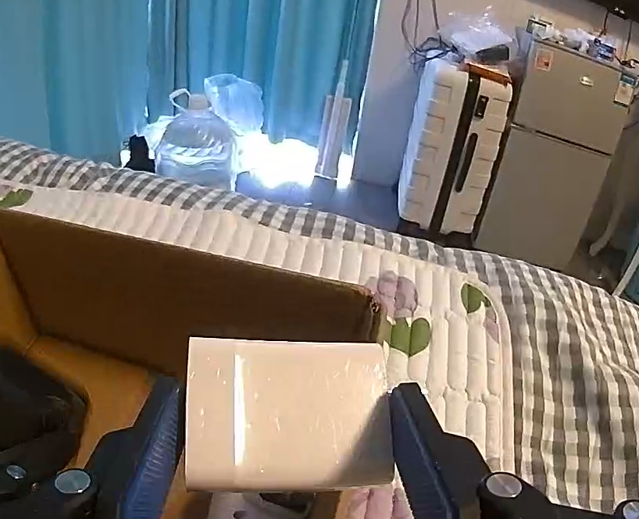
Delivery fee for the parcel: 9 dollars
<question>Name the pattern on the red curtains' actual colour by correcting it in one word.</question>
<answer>Blue</answer>
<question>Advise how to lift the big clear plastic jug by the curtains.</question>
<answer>Hold it by its handle</answer>
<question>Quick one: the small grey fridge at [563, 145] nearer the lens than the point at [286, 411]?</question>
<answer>No.</answer>
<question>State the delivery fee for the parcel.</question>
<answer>9 dollars</answer>
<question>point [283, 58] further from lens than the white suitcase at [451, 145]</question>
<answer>Yes.</answer>
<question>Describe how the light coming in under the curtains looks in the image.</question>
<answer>It is very bright and overexposed where it hits the floor.</answer>
